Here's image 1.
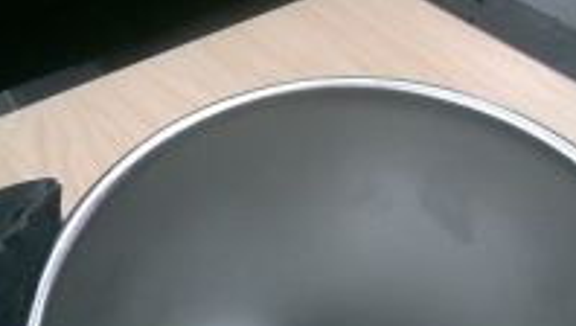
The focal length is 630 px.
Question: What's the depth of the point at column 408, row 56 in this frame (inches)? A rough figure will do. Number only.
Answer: 20

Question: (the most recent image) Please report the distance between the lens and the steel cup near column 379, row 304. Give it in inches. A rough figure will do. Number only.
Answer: 4

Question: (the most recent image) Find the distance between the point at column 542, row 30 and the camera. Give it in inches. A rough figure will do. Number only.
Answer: 67

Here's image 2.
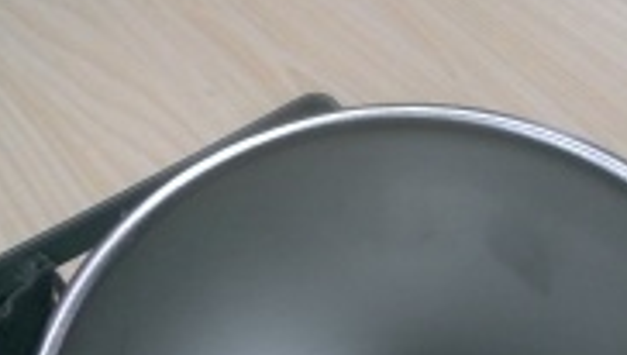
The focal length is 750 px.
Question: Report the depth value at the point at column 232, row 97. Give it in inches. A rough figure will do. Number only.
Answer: 13

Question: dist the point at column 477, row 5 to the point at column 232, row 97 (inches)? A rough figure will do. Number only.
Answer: 5

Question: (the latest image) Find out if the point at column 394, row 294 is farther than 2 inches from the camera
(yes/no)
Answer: yes

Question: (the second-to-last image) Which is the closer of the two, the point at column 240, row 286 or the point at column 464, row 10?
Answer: point at column 240, row 286

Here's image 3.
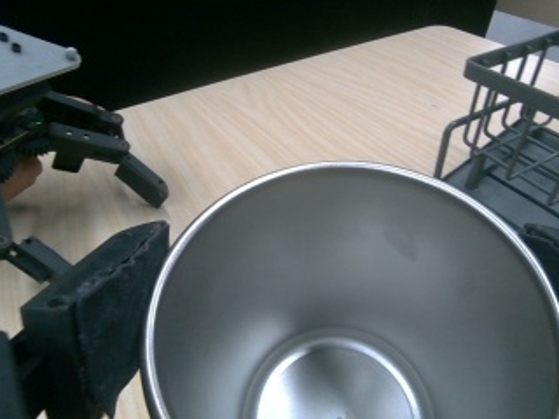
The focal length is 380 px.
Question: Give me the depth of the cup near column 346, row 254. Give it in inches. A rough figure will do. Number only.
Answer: 4

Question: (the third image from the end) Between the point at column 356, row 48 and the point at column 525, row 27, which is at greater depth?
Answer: point at column 525, row 27

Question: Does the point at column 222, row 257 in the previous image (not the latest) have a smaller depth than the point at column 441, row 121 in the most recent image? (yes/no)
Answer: yes

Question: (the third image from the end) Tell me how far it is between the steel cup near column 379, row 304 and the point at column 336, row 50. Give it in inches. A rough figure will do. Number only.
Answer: 17

